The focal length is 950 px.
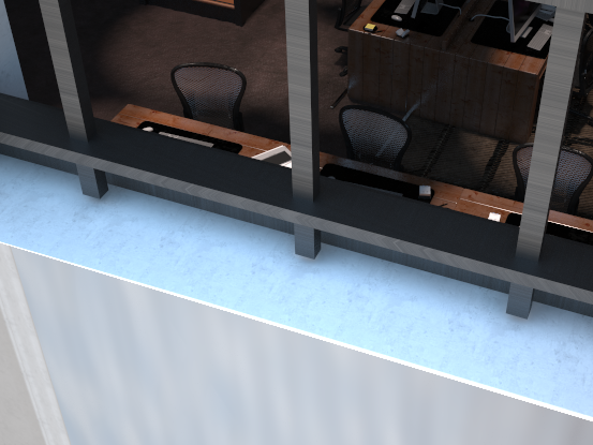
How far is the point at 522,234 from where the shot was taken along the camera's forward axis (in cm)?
234

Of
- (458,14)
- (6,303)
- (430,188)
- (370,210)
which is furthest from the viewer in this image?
(458,14)

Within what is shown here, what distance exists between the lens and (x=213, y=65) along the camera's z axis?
291 inches

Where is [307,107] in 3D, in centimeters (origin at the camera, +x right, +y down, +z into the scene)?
(3, -29, 238)

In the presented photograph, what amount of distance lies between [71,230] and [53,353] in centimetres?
160

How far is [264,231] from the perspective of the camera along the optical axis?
2859mm

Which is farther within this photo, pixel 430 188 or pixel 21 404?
pixel 430 188

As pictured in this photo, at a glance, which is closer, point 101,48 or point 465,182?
point 465,182

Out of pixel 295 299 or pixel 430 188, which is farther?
pixel 430 188

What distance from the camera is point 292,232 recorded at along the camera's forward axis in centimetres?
284

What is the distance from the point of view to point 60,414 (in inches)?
184

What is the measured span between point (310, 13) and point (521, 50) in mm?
6243

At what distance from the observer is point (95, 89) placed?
9.07 meters

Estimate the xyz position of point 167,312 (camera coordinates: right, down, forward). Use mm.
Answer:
(-495, 349, 3788)

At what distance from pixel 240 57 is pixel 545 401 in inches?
294

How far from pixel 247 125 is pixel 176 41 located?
5.36ft

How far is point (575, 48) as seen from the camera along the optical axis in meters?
1.96

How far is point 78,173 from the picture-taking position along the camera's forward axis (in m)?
2.91

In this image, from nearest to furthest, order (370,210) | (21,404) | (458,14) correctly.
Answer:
(370,210)
(21,404)
(458,14)

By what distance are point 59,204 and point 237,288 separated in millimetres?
671

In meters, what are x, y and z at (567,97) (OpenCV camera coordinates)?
(0.60, -0.28, 2.04)

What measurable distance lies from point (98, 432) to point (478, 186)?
14.0 ft

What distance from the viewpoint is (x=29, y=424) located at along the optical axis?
16.0ft
